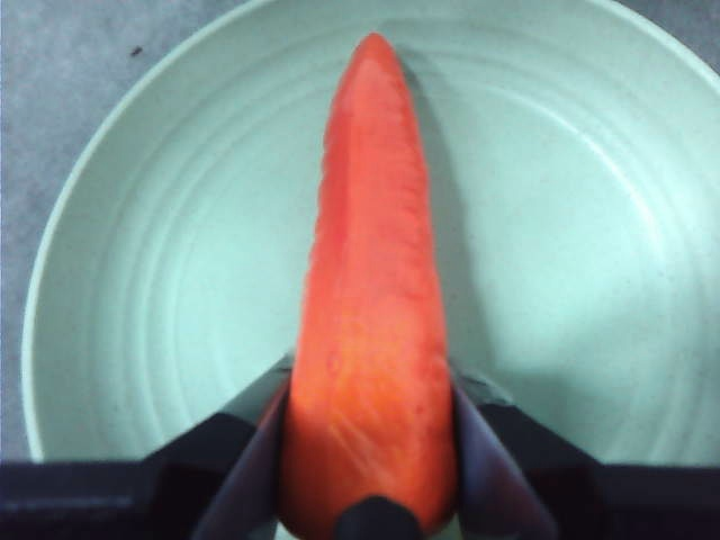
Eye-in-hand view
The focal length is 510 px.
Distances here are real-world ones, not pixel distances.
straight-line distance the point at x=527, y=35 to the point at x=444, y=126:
34 millimetres
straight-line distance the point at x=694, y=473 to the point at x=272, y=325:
116 millimetres
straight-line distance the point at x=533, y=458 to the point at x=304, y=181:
112 millimetres
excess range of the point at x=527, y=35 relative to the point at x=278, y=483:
47 millimetres
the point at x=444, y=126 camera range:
162 millimetres
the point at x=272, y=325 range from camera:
153 millimetres
